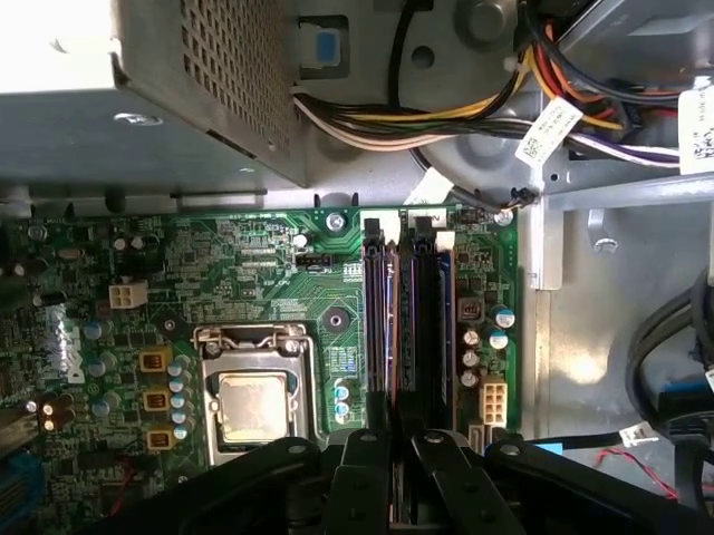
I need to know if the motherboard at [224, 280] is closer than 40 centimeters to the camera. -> yes
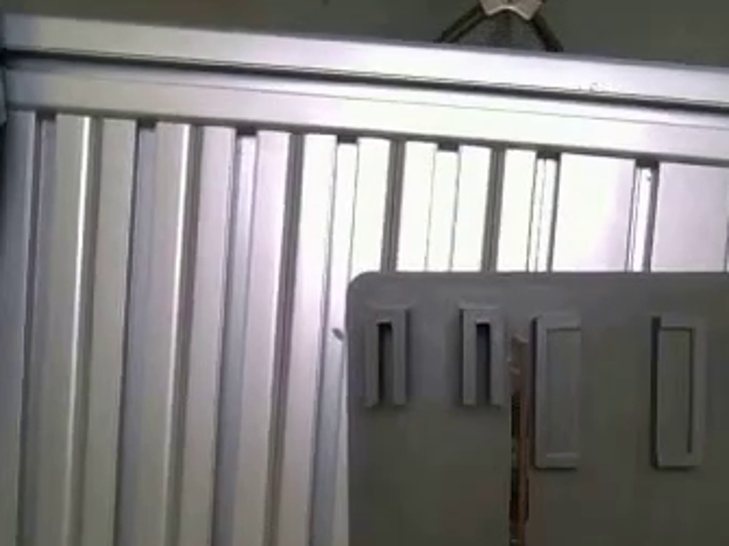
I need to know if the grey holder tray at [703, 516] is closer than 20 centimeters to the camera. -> no
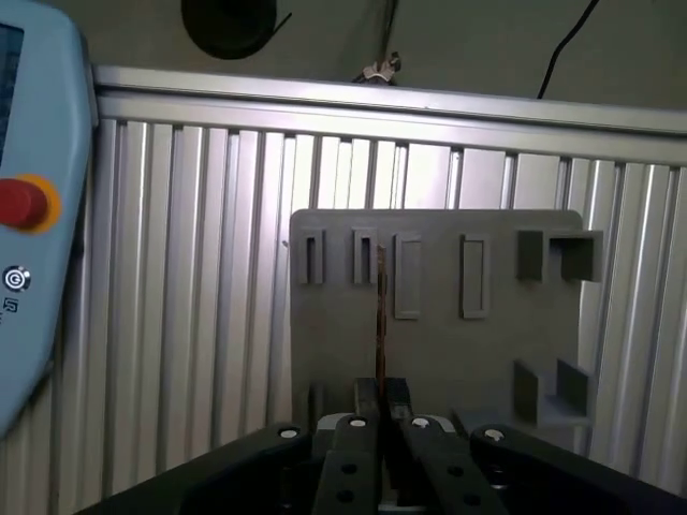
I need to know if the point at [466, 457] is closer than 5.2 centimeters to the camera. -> no
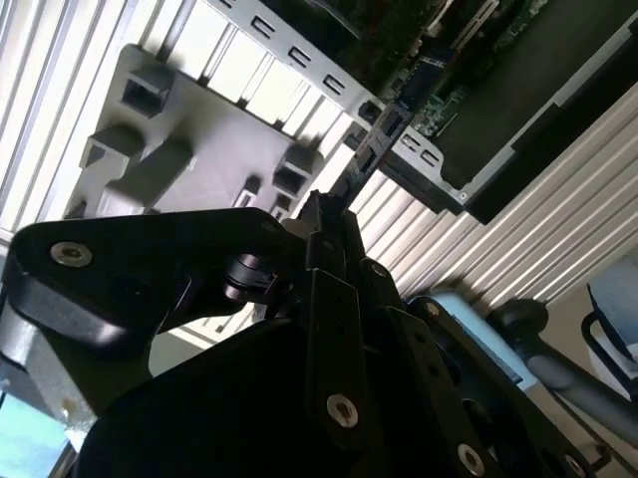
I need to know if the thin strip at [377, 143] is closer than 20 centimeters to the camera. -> yes
